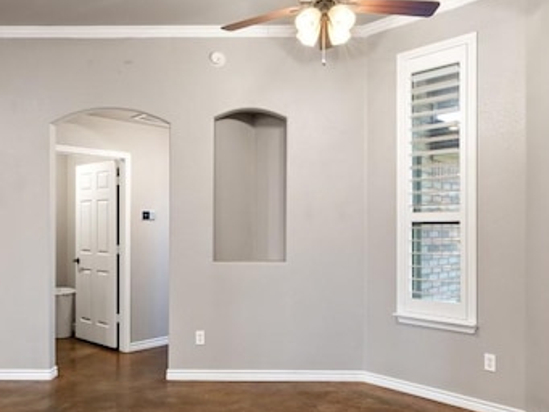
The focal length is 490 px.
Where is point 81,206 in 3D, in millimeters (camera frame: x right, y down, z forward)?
(-2336, 21, 5880)

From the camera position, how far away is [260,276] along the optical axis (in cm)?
428

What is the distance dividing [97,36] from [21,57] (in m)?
0.69

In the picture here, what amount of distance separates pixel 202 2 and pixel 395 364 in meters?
3.28

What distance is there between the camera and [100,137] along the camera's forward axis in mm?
5352

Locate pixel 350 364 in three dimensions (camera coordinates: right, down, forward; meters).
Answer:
(0.65, 1.39, 4.24)

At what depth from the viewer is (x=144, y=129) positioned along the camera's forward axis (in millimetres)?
5683

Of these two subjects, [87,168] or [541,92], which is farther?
[87,168]

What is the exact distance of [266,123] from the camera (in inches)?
189

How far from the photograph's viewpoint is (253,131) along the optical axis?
481 centimetres

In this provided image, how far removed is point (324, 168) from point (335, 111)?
1.63ft

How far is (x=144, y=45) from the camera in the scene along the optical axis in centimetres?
438

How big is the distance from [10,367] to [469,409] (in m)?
3.81

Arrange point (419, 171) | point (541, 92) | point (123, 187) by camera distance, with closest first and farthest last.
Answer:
1. point (541, 92)
2. point (419, 171)
3. point (123, 187)

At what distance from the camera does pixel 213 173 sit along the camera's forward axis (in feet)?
14.3

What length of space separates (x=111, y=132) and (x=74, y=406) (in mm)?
2959

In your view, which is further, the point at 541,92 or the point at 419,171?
the point at 419,171

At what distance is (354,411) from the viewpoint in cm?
356

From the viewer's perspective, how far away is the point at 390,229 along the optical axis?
4.10 metres

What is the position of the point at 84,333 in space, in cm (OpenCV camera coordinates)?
(-230, 156, 580)

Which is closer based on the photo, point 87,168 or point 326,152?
point 326,152

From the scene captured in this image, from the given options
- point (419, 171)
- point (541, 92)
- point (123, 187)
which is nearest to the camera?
point (541, 92)

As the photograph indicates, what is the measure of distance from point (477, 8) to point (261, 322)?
2969 mm
